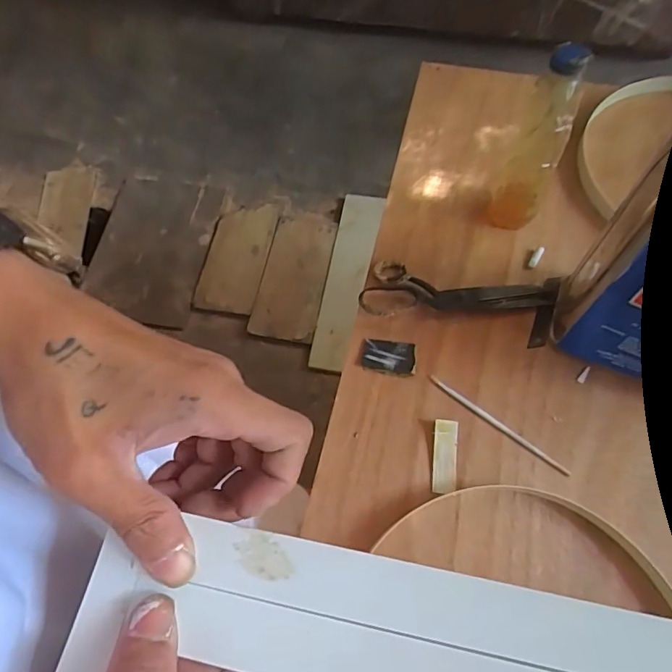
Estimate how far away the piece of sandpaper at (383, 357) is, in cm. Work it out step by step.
Edges: (359, 354), (415, 360)
True size ~ 6.2 cm
Size in the image = sqrt((415 - 359)**2 + (360 - 354)**2) = 56 px
Focal length ~ 490 px
Depth = focal length * true size / size in the image = 490 * 6.2 / 56 = 54.2 cm
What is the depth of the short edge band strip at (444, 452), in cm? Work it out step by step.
Edges: (446, 420), (443, 494)
True size ~ 7.5 cm
Size in the image = sqrt((446 - 443)**2 + (494 - 420)**2) = 74 px
Depth = focal length * true size / size in the image = 490 * 7.5 / 74 = 49.7 cm
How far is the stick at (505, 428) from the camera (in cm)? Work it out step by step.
Edges: (429, 378), (569, 475)
True size ~ 17.5 cm
Size in the image = sqrt((569 - 429)**2 + (475 - 378)**2) = 170 px
Depth = focal length * true size / size in the image = 490 * 17.5 / 170 = 50.4 cm
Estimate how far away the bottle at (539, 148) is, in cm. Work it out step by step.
Edges: (581, 44), (501, 228)
True size ~ 21.2 cm
Size in the image = sqrt((581 - 501)**2 + (228 - 44)**2) = 201 px
Depth = focal length * true size / size in the image = 490 * 21.2 / 201 = 51.7 cm
